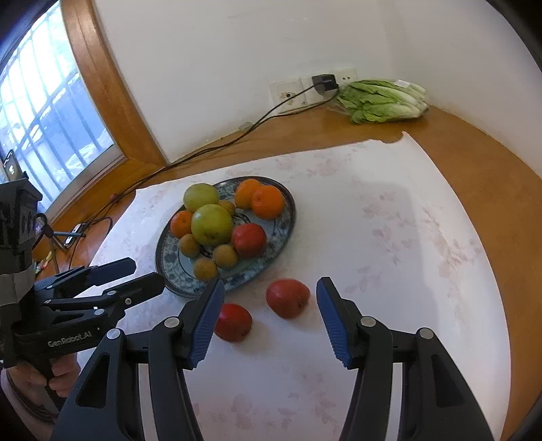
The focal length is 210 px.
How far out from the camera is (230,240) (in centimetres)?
21.1

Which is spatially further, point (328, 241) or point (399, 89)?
point (399, 89)

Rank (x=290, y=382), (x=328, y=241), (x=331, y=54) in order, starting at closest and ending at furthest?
(x=290, y=382)
(x=328, y=241)
(x=331, y=54)

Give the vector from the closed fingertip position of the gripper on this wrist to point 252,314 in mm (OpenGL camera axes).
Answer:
(-17, -36, -35)

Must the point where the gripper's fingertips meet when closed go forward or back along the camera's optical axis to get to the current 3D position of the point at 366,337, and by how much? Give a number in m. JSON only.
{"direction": "back", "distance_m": 0.063}

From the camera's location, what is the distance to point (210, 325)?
8.7 cm

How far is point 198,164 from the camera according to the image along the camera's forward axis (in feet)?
1.435

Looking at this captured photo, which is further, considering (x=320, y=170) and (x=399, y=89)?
(x=399, y=89)

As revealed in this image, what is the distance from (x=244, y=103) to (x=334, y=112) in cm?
22.6

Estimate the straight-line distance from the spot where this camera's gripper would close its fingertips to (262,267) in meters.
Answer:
0.044

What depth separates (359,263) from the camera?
164 mm

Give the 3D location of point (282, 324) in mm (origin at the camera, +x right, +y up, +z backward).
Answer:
(9, -75, -151)

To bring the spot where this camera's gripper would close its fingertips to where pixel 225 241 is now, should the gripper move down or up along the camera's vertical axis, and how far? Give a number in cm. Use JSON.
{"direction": "up", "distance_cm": 2.4}

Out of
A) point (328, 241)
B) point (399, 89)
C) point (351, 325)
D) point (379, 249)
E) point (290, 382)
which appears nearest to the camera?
point (351, 325)

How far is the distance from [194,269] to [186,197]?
0.097 m

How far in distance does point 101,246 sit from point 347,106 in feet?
1.946

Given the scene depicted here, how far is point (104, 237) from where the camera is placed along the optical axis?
1.177ft

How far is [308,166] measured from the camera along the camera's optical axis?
283mm

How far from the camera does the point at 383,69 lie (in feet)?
1.426

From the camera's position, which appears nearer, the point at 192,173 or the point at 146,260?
the point at 146,260

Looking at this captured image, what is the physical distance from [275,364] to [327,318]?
7.1 centimetres

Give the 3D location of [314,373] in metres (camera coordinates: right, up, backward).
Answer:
(0.030, -0.101, -0.119)

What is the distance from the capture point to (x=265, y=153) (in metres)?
0.366

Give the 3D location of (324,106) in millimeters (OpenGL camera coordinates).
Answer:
(120, 276, -405)

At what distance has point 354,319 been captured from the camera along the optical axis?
0.076 meters

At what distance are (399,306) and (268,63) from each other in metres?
0.554

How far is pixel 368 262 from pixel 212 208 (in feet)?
0.505
